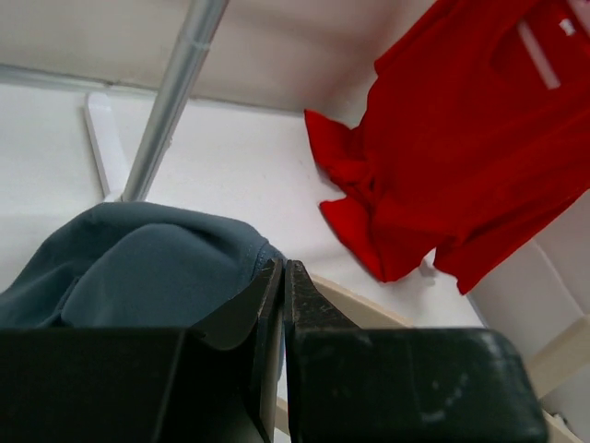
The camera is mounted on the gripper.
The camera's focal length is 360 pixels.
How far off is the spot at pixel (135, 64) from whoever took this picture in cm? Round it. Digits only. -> 54
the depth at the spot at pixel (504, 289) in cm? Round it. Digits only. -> 72
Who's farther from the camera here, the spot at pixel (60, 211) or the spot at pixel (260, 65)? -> spot at pixel (260, 65)
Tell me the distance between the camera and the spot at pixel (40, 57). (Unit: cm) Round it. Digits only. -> 47
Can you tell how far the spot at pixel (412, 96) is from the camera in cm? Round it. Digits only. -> 62
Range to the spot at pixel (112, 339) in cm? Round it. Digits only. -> 3
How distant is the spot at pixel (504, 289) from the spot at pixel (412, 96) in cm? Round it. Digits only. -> 43
